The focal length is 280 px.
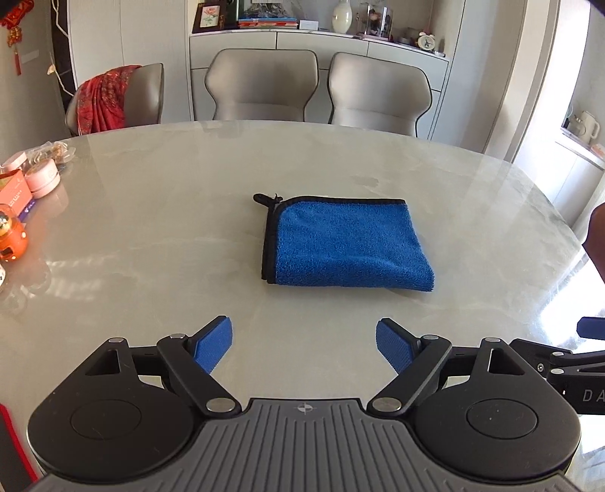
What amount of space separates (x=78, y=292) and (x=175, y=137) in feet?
1.419

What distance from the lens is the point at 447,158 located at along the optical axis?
1.967 ft

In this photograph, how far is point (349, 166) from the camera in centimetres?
51.2

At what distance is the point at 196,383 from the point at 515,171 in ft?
3.065

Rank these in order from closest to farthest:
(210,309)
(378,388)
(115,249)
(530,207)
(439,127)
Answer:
1. (378,388)
2. (210,309)
3. (115,249)
4. (530,207)
5. (439,127)

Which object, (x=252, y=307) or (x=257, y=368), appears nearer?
(x=257, y=368)

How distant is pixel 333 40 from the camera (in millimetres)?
974

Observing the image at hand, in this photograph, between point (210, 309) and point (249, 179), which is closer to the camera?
point (210, 309)

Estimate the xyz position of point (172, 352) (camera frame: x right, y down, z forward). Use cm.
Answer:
(-4.3, 3.1, 8.1)

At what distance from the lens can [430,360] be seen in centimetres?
7.6

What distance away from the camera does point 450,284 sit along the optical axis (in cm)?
34.1

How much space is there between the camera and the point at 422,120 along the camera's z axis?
1.249m

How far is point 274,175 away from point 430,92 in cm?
94.6

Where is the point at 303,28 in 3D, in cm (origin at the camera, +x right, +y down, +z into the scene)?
(-0.2, -112.4, 104.3)

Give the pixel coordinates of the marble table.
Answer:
[151, 227]

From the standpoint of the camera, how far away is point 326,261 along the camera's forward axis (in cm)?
31.3

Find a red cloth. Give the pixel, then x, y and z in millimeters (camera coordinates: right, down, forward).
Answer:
(104, 98), at (-753, -598, 735)

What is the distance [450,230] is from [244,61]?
39.90 inches

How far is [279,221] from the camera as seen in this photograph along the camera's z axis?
0.360m
